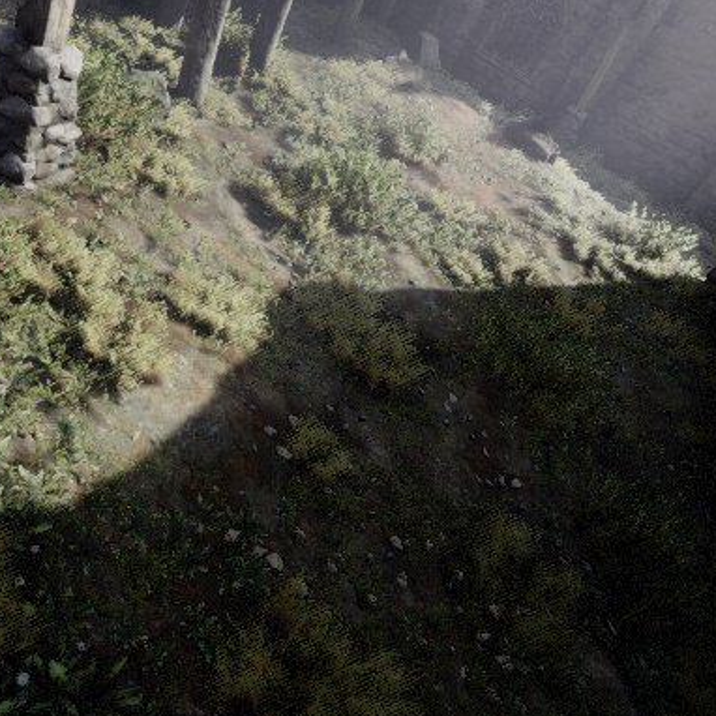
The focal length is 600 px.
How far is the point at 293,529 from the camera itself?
4053 millimetres

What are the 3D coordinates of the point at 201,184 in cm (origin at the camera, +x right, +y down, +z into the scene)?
(-189, -210, 684)

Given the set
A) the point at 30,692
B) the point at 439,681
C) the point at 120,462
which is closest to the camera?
the point at 30,692

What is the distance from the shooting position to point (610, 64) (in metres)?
16.7

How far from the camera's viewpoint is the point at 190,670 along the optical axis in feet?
9.86

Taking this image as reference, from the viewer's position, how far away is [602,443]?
24.2 feet

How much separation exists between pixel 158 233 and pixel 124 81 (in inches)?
79.5

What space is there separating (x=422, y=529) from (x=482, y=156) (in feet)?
30.7

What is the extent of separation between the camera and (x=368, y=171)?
342 inches

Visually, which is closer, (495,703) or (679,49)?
(495,703)

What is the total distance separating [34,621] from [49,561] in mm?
279

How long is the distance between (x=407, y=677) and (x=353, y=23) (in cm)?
1412

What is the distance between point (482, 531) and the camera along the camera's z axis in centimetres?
558

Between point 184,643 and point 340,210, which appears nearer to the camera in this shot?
point 184,643

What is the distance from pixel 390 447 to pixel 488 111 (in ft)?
37.3

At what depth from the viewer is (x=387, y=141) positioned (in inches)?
424

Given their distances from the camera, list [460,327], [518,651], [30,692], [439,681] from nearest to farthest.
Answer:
[30,692] → [439,681] → [518,651] → [460,327]

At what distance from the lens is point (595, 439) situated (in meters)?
7.21

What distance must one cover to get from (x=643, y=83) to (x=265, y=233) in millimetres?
16639

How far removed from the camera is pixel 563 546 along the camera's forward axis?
612 centimetres

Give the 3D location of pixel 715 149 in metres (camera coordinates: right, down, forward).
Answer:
(11.10, -6.65, 18.99)

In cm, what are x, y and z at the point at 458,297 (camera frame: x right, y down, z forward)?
(131, -86, 813)

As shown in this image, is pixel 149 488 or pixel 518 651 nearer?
pixel 149 488
